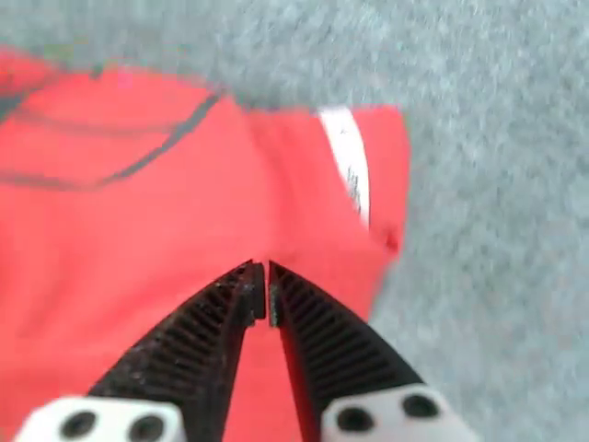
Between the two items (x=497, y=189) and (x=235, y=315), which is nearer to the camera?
(x=235, y=315)

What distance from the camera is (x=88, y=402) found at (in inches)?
2.95

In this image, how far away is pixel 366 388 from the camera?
0.082m

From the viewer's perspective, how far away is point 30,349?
0.608ft

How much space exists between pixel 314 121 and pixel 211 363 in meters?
0.113

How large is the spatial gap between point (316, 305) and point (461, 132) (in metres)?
0.115

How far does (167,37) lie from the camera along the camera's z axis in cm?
16.5

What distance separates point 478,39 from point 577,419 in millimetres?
206

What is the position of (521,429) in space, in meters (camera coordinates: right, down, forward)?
(0.123, 0.113, 0.221)

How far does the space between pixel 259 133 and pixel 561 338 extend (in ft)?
0.595

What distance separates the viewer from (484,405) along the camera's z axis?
214mm

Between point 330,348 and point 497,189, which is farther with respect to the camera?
point 497,189

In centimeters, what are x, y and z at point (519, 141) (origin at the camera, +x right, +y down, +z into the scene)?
(10.2, -3.3, 18.5)

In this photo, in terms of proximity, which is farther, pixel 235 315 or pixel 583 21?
pixel 583 21

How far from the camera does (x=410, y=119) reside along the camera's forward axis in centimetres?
17.9

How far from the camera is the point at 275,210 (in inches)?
7.03

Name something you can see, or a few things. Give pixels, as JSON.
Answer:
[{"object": "white neck label", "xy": [348, 170]}]

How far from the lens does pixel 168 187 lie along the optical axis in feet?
0.575
